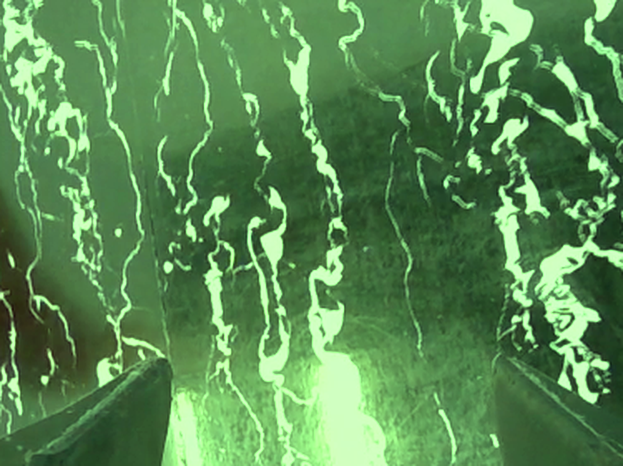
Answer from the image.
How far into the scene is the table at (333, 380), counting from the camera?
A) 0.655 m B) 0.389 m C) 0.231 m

B) 0.389 m

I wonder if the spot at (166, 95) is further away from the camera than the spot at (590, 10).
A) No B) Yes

B) Yes

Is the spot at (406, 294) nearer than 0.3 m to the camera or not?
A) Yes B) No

B) No

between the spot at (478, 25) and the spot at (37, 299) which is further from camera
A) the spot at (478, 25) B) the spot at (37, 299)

B) the spot at (37, 299)

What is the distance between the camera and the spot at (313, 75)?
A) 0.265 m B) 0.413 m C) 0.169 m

B) 0.413 m

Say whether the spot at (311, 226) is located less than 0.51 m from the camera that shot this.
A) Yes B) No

A) Yes

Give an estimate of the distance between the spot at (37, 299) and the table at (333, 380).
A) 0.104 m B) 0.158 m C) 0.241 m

C) 0.241 m

